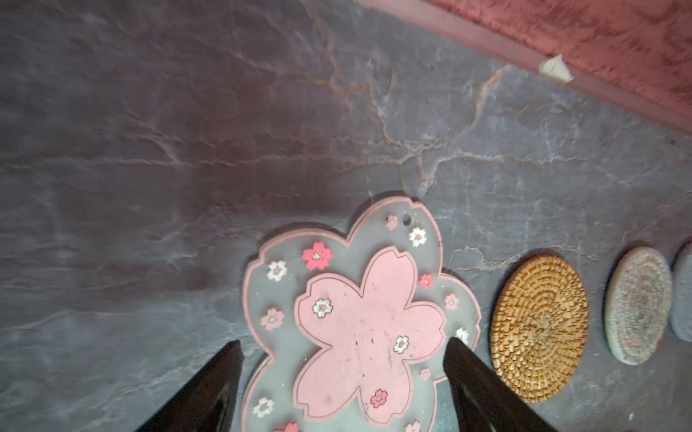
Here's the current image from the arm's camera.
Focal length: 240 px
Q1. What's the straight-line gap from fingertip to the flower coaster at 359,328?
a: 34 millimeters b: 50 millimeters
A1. b

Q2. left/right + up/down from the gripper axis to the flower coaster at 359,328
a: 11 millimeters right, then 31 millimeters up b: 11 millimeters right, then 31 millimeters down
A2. b

